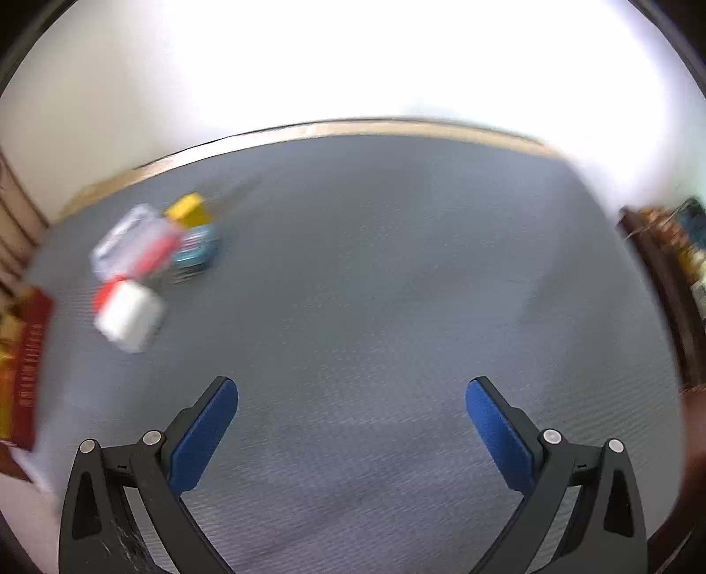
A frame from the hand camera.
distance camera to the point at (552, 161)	28.4cm
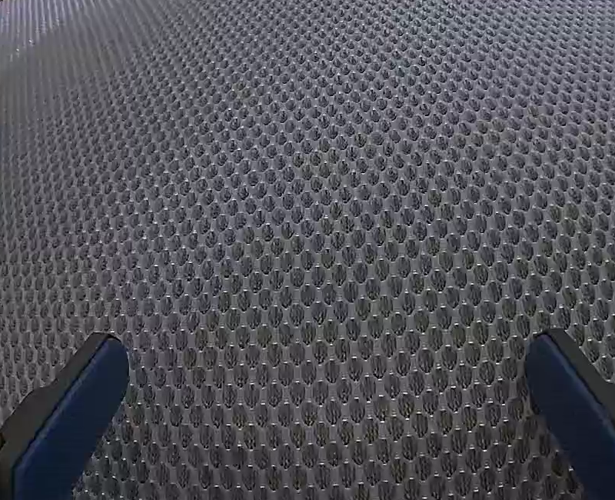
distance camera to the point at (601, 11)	18.1cm
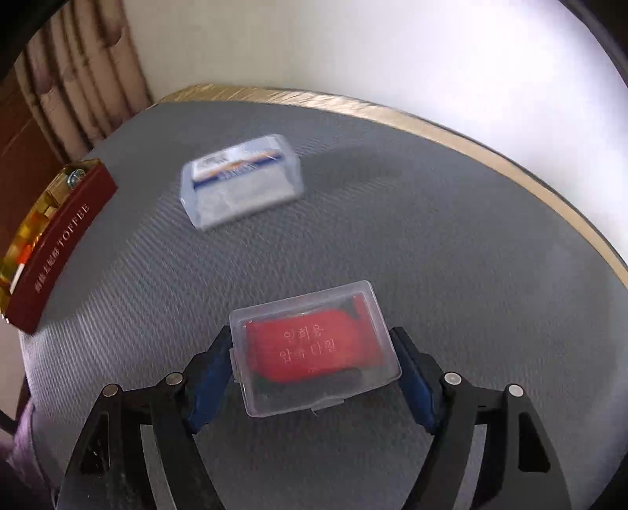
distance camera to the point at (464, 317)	14.0cm
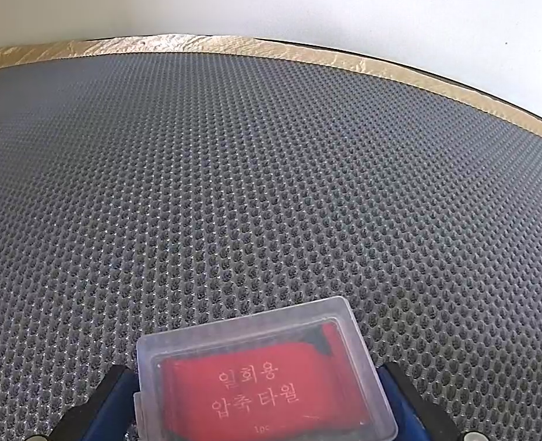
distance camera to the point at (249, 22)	37.4cm
